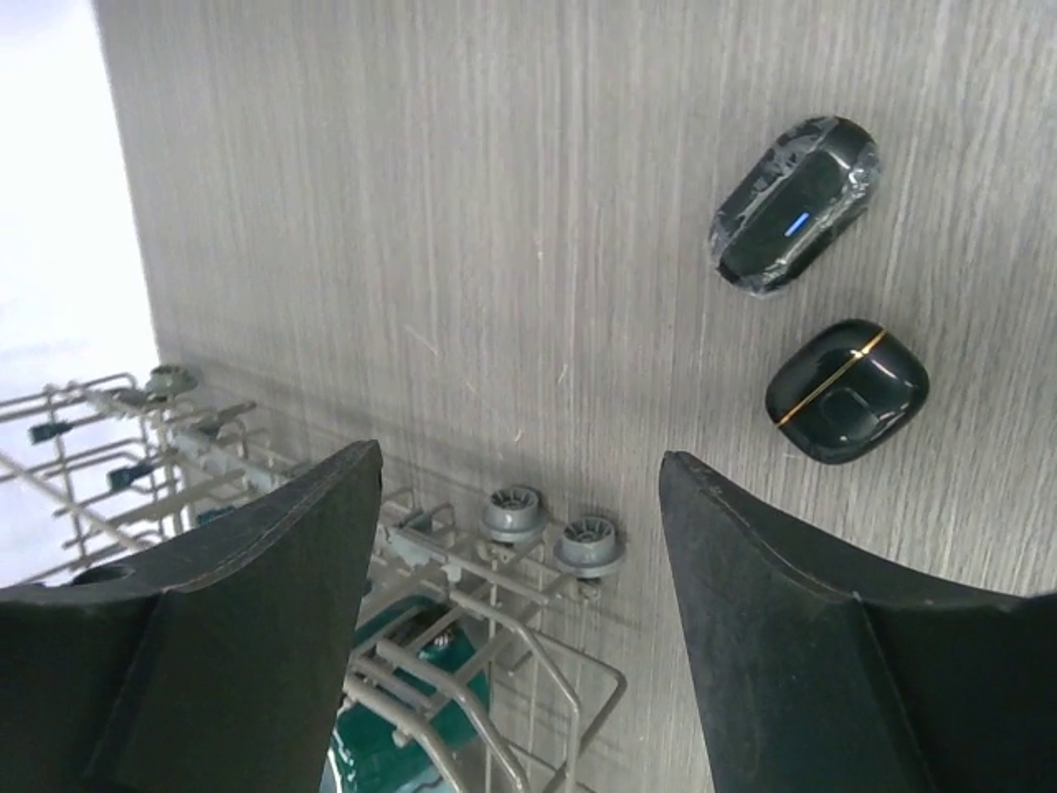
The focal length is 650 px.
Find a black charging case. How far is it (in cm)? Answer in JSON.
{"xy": [813, 182], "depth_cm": 21.3}
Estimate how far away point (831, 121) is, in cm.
21.1
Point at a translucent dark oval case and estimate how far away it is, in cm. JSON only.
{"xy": [853, 384], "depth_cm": 22.5}
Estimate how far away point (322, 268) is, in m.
0.396
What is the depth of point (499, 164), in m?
0.307
